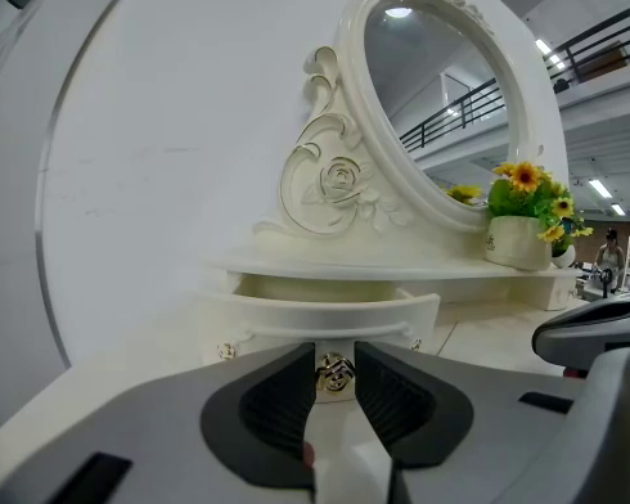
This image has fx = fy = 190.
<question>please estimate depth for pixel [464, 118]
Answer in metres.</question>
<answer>3.22 m</answer>
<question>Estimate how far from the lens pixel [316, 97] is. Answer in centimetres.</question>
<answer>25 cm</answer>
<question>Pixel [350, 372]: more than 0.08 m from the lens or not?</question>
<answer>yes</answer>
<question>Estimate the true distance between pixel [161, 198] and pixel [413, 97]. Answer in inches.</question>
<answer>219 in</answer>
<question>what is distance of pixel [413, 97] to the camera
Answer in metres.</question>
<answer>3.57 m</answer>
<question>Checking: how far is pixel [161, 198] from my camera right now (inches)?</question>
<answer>14 in</answer>
